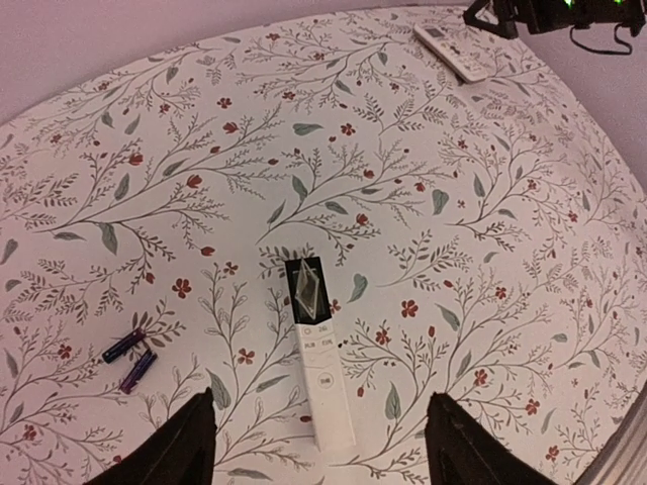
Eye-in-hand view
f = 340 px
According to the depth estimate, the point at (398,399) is 26.1 cm from the camera.
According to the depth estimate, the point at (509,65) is 48.4 cm from the camera.
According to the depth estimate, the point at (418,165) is 35.8 cm from the camera.
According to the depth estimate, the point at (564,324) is 30.6 cm from the camera.
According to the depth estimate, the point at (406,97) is 40.1 cm from the camera.
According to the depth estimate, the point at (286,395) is 25.2 cm from the camera.
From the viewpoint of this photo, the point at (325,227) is 31.4 cm away.
